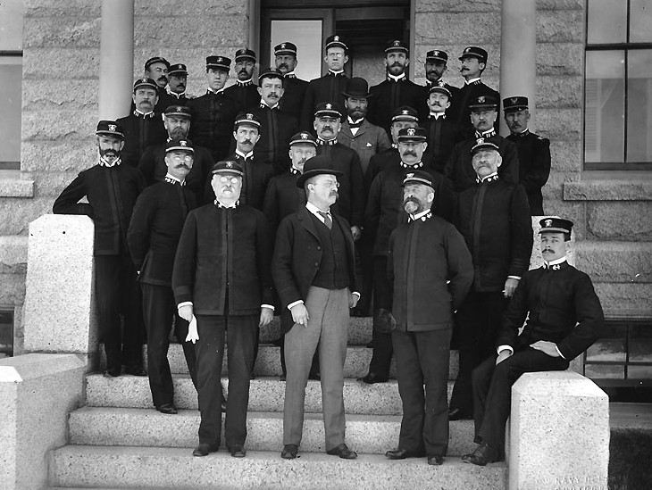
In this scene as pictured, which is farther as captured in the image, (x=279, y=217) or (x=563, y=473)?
(x=279, y=217)

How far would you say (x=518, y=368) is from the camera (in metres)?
5.23

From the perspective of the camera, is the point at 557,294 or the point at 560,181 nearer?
the point at 557,294

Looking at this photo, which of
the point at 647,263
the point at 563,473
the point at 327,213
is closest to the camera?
the point at 563,473

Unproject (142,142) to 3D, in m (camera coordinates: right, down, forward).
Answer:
(-1.74, -0.97, 7.29)

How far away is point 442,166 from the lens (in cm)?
693

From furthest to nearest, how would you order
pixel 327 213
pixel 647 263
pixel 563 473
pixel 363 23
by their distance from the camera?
pixel 363 23
pixel 647 263
pixel 327 213
pixel 563 473

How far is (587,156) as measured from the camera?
8.72 m

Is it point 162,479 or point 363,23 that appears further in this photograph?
point 363,23

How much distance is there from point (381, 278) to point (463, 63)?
2521 millimetres

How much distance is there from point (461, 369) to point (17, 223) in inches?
228

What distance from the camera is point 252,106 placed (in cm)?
779

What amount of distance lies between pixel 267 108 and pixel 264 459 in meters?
3.29

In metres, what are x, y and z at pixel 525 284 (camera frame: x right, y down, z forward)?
(1.42, 0.28, 5.48)

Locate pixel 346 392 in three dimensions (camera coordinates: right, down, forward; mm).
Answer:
(164, 1149, 6008)

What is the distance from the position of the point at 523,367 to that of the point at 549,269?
0.73 metres

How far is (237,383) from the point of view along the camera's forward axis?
551 centimetres

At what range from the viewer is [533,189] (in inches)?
273

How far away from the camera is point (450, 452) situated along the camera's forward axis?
5.61 metres

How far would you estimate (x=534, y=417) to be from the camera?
4.86m

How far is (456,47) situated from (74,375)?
5600 mm

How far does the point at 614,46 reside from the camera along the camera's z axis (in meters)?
8.66

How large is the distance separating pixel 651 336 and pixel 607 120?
2.48m
